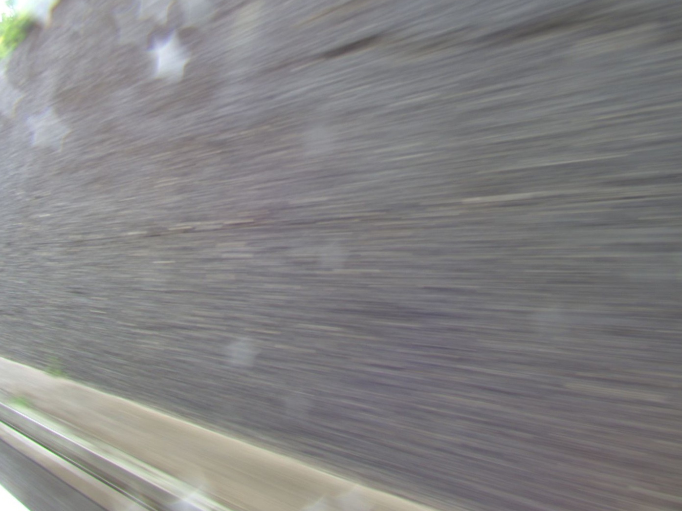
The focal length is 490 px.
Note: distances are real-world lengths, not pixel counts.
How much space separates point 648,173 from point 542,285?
27.2 inches

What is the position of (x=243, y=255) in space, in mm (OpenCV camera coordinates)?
(-838, -3, 4048)

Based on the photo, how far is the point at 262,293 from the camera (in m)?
3.79

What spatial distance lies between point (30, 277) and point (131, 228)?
265 centimetres

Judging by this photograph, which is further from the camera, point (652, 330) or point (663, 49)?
point (663, 49)

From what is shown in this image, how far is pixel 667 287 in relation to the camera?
2.39 metres

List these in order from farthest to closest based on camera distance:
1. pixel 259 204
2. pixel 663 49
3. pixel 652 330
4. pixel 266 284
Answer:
pixel 259 204
pixel 266 284
pixel 663 49
pixel 652 330

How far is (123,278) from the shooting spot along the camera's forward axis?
5033 millimetres

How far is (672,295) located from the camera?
92.0 inches

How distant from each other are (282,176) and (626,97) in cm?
233

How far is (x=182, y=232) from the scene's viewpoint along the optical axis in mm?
4662

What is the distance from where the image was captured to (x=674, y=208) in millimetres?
2414

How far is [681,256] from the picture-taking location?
2.36 meters

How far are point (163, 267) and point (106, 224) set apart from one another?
4.46 ft

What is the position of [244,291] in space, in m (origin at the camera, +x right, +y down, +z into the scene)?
(-0.80, 0.29, 3.90)

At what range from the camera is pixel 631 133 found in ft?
8.58

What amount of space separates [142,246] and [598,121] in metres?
4.19

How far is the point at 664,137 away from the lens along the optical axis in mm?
2528

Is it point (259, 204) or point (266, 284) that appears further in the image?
point (259, 204)

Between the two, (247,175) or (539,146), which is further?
(247,175)

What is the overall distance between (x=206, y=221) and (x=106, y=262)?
1.76m

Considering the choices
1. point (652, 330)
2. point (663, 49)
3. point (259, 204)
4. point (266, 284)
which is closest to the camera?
point (652, 330)

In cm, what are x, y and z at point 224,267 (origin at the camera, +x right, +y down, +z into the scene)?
(-103, 11, 416)
